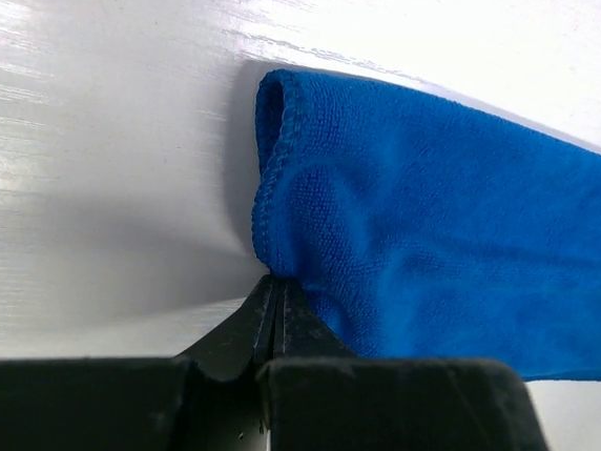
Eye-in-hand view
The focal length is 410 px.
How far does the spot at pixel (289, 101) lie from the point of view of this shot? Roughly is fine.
0.11 m
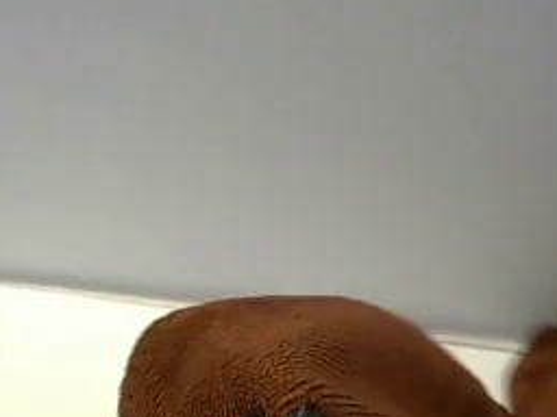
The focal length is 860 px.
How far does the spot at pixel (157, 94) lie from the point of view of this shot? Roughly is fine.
0.49 m
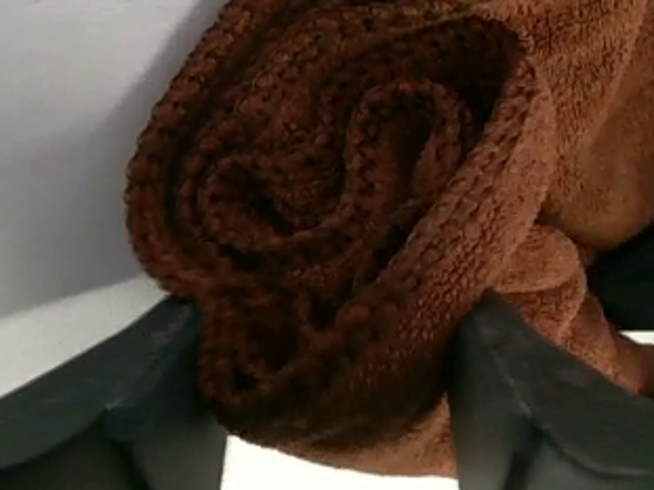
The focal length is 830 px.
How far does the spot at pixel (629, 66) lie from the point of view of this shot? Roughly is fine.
0.16 m
